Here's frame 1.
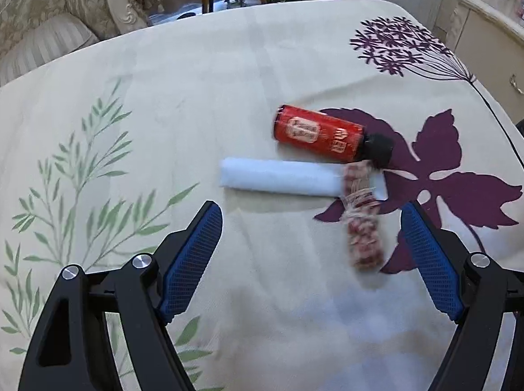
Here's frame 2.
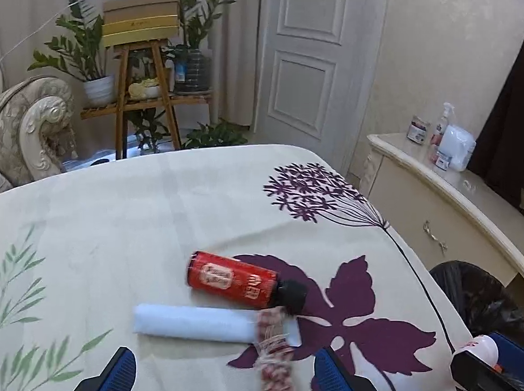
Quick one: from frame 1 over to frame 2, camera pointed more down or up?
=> Up
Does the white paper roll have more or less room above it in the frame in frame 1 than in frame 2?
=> Less
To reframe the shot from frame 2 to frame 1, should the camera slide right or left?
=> Left
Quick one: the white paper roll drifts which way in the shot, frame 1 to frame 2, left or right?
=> Left
